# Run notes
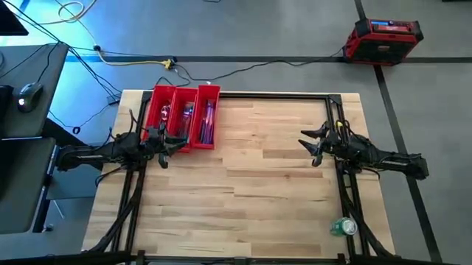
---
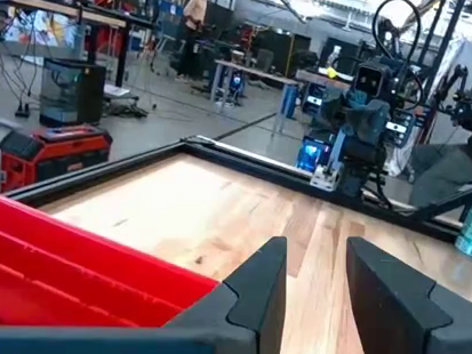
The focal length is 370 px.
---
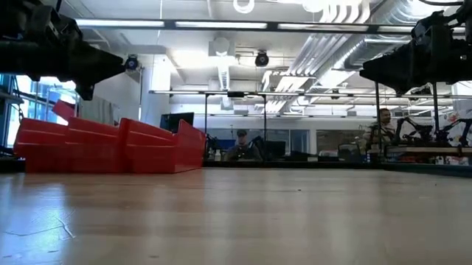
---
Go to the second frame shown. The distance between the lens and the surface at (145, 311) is 28.4 cm.
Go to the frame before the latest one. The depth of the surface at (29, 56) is 401.9 cm.
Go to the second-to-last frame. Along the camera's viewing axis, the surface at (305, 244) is 57.8 cm out.
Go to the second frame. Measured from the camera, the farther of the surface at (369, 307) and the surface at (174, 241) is the surface at (174, 241).
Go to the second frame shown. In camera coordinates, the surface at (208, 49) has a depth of 501.2 cm.
